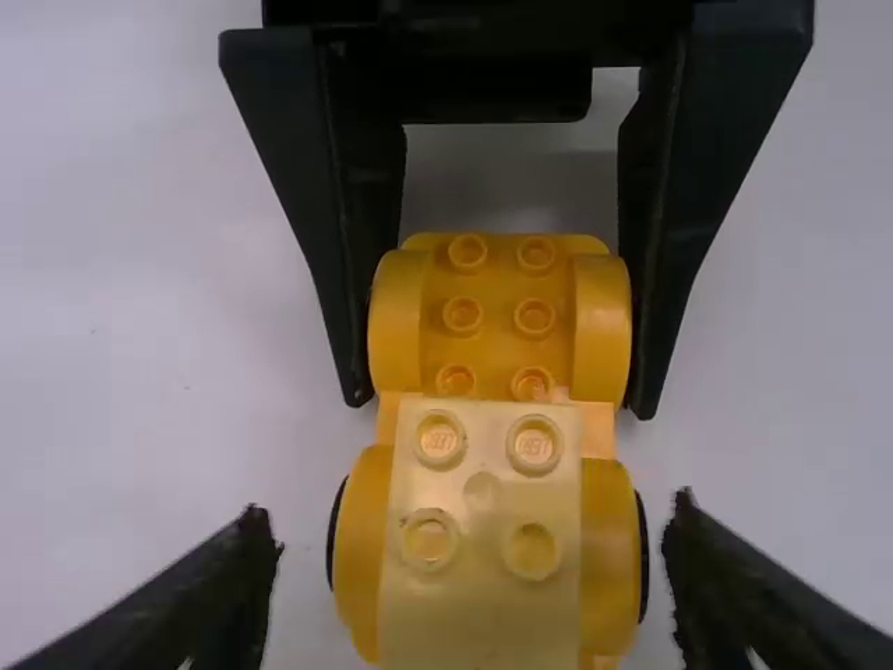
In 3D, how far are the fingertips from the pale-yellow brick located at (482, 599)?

Something like 1.0cm.

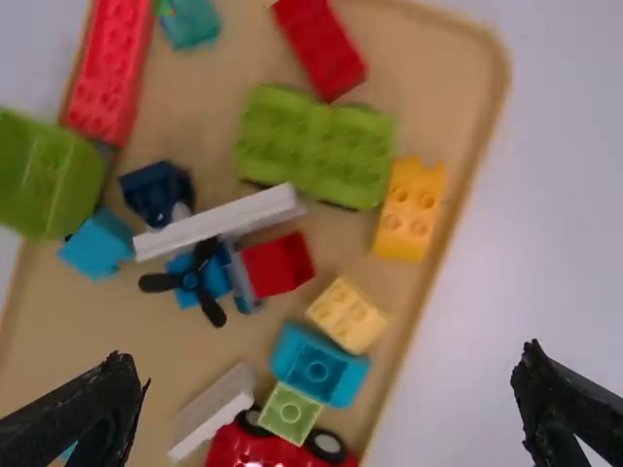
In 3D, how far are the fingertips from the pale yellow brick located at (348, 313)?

Something like 14.6cm.

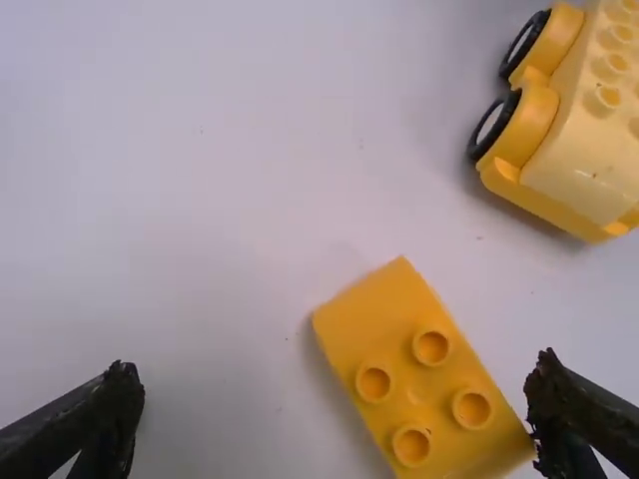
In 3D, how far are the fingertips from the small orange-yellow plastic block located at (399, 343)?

Something like 2.0cm.

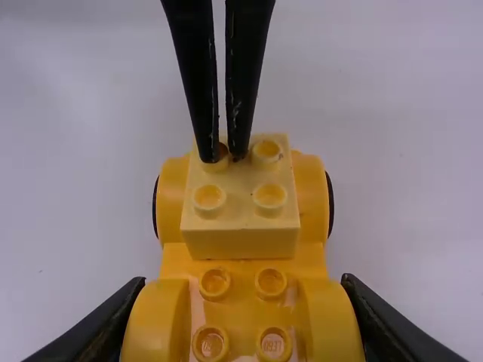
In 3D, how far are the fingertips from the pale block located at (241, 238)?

Something like 2.4cm.

